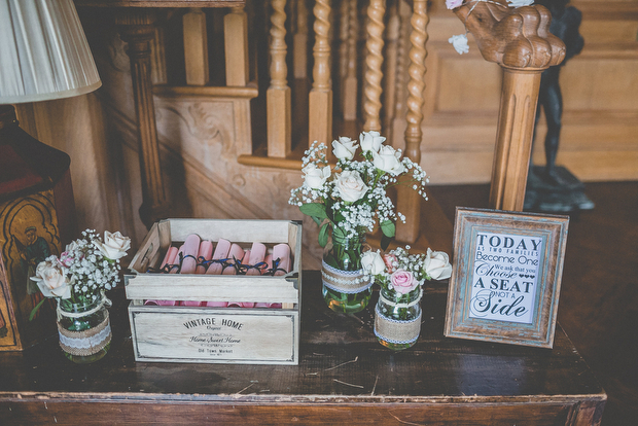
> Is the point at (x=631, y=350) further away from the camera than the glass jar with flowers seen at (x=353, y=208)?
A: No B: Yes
B: Yes
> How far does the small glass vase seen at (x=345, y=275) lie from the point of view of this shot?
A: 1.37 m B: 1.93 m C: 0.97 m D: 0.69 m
A: 1.37 m
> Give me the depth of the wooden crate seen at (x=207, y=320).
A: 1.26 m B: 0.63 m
A: 1.26 m
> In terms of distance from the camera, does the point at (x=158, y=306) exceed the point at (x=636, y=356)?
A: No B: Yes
A: No
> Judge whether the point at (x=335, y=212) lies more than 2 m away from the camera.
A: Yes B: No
B: No
